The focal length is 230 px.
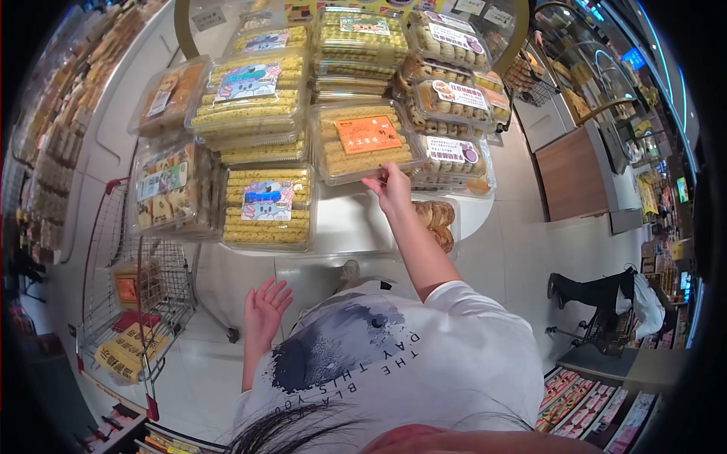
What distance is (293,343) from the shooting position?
0.922 feet

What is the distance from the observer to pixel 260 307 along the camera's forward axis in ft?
1.383

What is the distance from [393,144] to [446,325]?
0.378 metres

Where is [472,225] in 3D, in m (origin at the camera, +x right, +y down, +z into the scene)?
(0.448, 0.007, 0.822)

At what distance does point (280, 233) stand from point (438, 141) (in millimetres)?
435

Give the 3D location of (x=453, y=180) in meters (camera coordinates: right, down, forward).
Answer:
(0.285, -0.127, 0.636)

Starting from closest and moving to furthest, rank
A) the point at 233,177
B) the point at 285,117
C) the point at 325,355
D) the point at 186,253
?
the point at 325,355 < the point at 285,117 < the point at 233,177 < the point at 186,253

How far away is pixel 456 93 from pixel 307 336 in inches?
22.69

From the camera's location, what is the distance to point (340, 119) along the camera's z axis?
1.593 feet

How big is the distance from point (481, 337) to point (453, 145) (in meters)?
0.470

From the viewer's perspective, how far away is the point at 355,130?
1.530 feet

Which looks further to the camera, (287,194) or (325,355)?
(287,194)

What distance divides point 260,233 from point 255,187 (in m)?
0.109

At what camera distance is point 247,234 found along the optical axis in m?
0.495

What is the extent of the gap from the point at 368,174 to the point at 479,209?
0.565m

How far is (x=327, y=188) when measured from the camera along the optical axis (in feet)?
2.448

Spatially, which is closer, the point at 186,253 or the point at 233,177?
the point at 233,177

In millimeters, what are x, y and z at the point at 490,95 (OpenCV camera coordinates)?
(448, -429, 595)

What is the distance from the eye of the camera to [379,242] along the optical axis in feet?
2.374

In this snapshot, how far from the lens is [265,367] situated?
0.257m

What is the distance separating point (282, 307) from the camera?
453mm

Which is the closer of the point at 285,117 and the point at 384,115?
the point at 285,117

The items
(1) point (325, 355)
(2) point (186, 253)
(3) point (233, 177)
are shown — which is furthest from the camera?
(2) point (186, 253)
